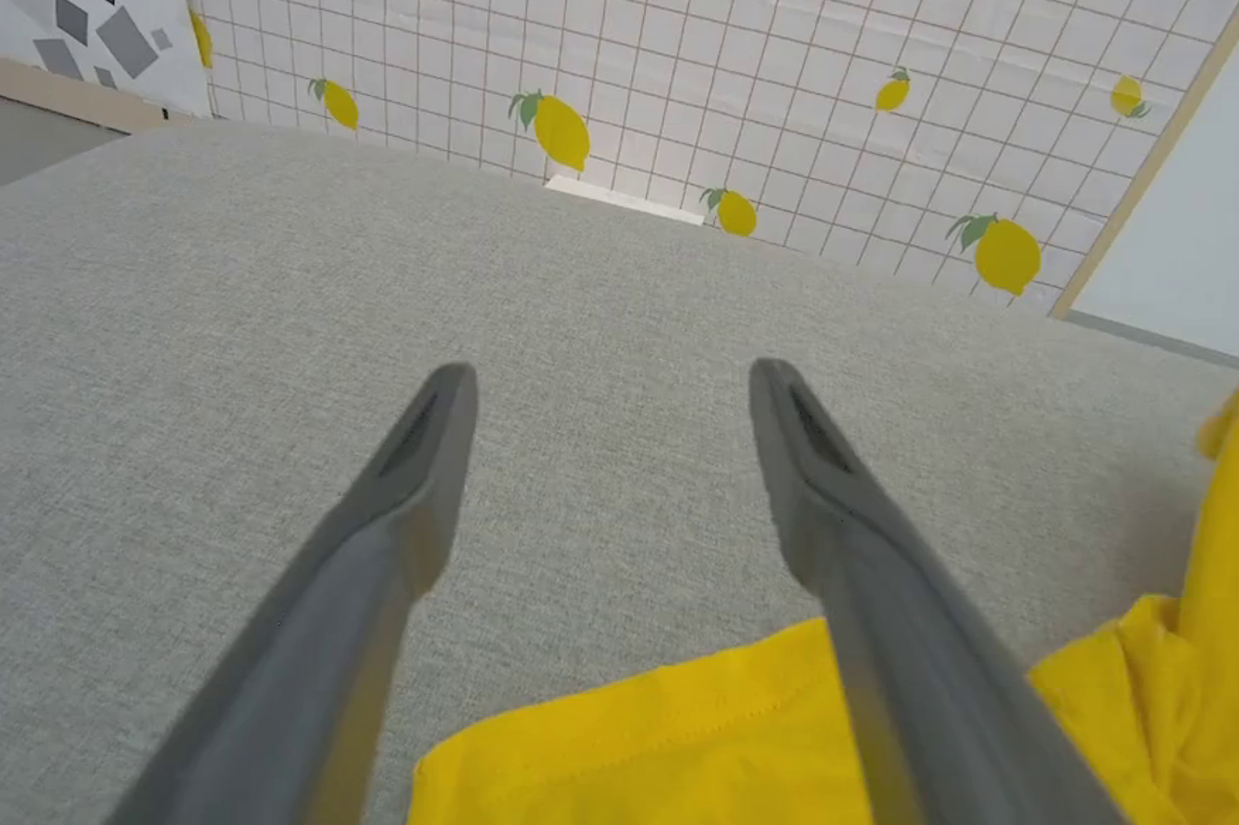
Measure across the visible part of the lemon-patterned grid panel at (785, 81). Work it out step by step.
Physical size ≈ 123.1 cm
Opposite edges: (211, 81), (1193, 81)
Size in the image = 1193 - 211 = 982 px
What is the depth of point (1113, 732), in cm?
16.2
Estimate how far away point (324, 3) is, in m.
0.90
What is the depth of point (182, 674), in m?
0.16
